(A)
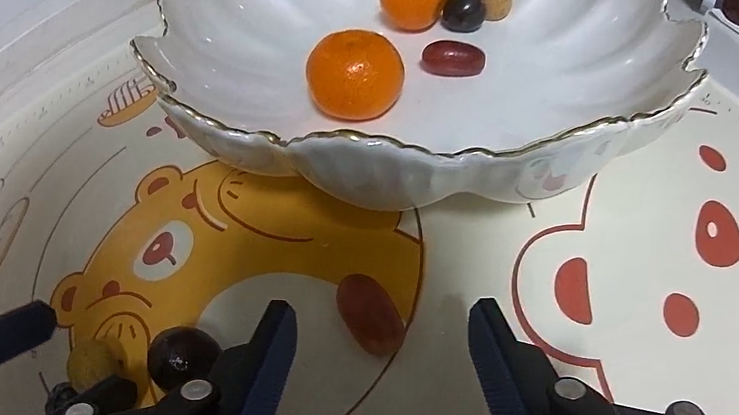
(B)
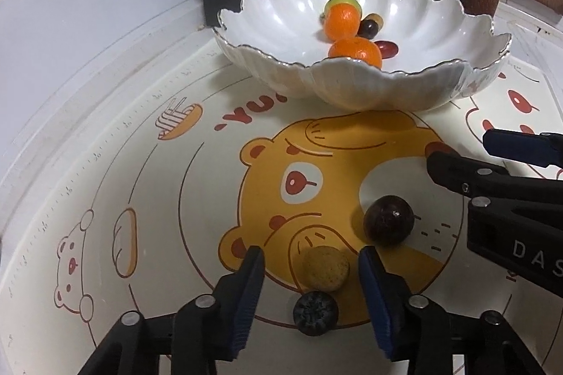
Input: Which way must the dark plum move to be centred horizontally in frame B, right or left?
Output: Left
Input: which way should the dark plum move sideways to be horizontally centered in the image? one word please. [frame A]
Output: Right
